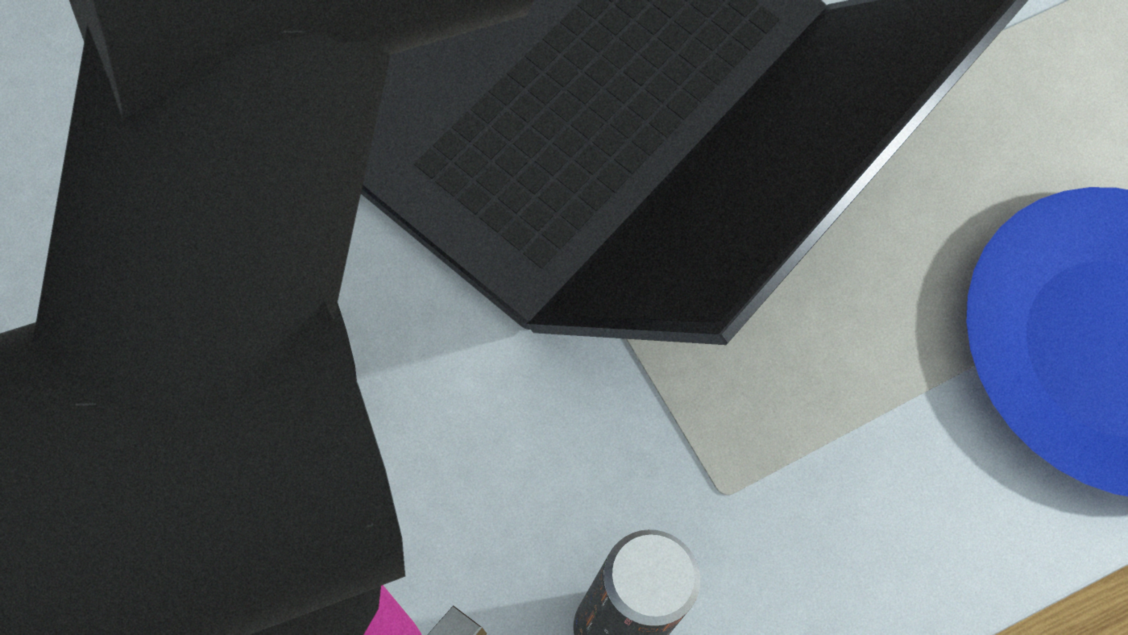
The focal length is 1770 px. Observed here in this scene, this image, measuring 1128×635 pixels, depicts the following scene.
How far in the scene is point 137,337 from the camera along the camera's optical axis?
0.427 metres

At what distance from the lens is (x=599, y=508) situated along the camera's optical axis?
1103mm

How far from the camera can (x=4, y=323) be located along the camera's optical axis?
43.31 inches

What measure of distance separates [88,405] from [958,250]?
2.844 feet

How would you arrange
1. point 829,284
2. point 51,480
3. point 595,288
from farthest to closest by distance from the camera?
point 829,284 → point 595,288 → point 51,480

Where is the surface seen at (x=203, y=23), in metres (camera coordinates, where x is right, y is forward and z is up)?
(-0.081, 0.398, 0.066)

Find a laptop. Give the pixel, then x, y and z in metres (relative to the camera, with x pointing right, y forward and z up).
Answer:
[657, 148], at (0.063, 1.193, 0.114)

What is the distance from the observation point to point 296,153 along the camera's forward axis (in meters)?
0.423

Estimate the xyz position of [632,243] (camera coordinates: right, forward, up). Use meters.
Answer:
(0.044, 1.128, 0.047)

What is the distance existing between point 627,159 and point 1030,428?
1.039 ft

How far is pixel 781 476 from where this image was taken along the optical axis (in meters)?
1.127

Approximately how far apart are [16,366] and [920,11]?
0.819 m

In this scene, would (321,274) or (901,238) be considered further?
(901,238)

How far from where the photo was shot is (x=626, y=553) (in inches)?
37.58

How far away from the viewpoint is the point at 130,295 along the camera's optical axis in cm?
42.4

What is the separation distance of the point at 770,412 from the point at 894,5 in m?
0.285

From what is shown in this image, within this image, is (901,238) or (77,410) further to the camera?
(901,238)

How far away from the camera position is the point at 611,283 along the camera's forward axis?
1099mm
